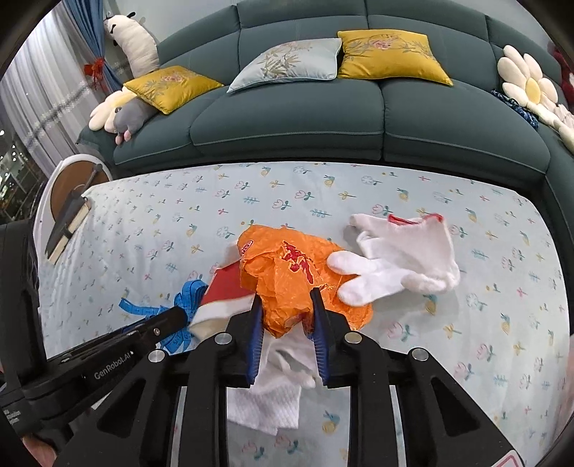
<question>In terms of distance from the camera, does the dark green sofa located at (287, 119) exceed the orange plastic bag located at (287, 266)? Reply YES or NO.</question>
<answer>YES.</answer>
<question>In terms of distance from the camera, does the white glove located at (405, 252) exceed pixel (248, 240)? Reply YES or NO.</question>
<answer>YES.</answer>
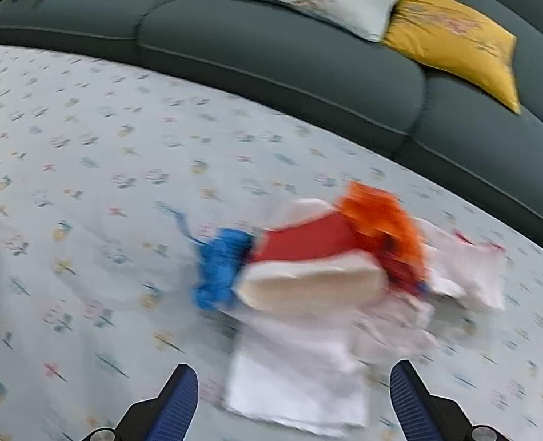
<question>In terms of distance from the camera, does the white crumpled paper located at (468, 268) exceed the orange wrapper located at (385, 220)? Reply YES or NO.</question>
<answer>YES.</answer>
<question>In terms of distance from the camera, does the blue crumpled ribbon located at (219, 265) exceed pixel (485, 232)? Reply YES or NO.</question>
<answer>NO.</answer>
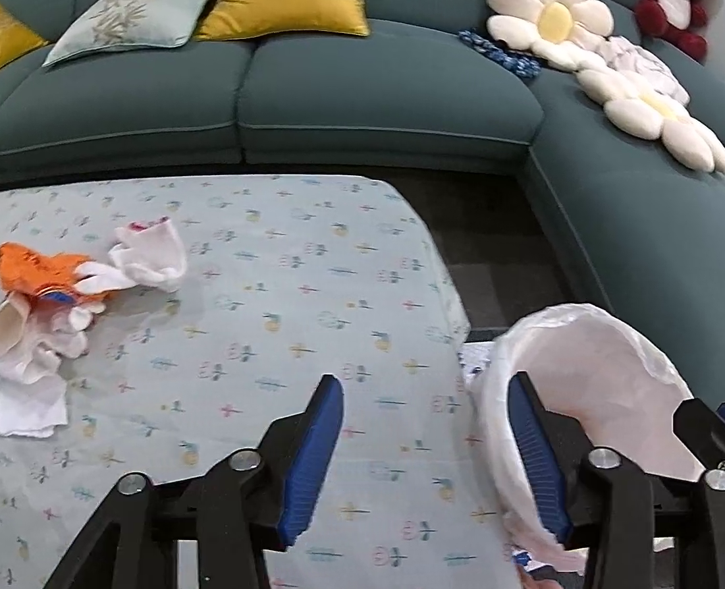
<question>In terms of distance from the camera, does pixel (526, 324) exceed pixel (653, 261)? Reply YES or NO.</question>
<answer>NO.</answer>
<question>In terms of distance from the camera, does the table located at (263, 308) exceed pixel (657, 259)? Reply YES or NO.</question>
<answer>NO.</answer>
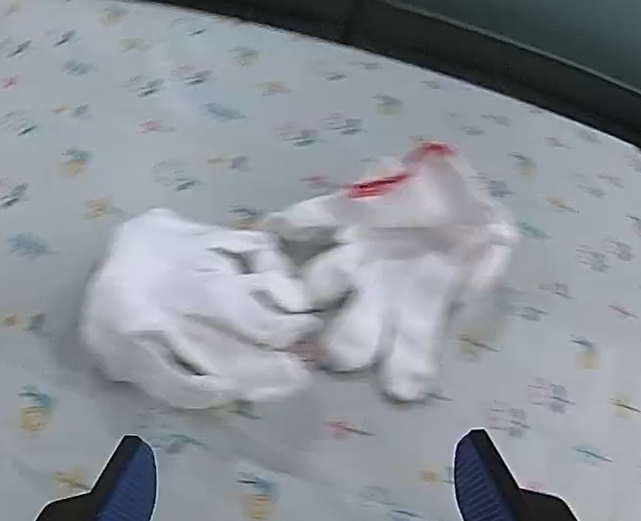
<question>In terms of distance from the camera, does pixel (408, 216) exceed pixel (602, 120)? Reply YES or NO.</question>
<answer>NO.</answer>
